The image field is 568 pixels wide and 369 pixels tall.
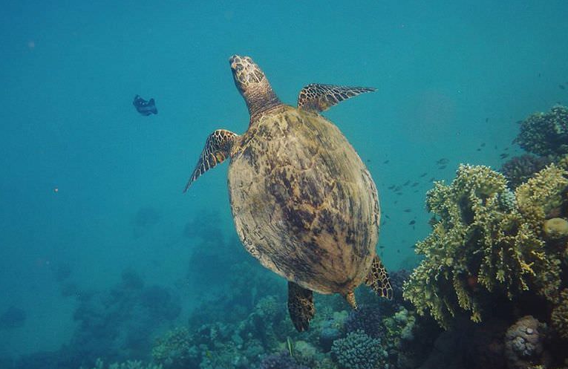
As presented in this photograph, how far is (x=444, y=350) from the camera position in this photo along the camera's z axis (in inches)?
154

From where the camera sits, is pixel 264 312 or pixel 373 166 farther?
pixel 373 166

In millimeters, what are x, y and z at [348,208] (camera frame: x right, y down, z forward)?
(689, 252, 3013)

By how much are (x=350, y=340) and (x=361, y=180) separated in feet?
13.0

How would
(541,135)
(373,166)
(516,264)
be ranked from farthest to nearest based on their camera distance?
(373,166) > (541,135) > (516,264)

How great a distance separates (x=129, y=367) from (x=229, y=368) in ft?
15.4

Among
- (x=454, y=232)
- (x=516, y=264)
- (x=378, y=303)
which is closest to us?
(x=516, y=264)

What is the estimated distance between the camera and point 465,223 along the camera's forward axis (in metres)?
4.11

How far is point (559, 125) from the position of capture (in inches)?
341

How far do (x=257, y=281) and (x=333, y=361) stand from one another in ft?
34.4

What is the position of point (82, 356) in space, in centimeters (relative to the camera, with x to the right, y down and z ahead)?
(-1134, 966, 1595)

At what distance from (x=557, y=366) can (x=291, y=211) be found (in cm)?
296

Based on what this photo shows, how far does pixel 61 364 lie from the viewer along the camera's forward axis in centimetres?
1571

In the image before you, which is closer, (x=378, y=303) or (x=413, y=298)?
(x=413, y=298)

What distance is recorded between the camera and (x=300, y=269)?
3.04 meters

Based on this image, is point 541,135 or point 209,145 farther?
point 541,135

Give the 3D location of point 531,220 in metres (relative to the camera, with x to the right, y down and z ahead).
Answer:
(2.94, 0.43, 3.35)

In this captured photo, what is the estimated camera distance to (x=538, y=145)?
8.85 m

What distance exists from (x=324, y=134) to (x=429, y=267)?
7.99 feet

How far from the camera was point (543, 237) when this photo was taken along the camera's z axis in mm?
3220

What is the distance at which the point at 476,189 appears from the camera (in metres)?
4.14

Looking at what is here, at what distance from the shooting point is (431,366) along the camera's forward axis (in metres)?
3.98

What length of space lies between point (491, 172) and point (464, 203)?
582mm
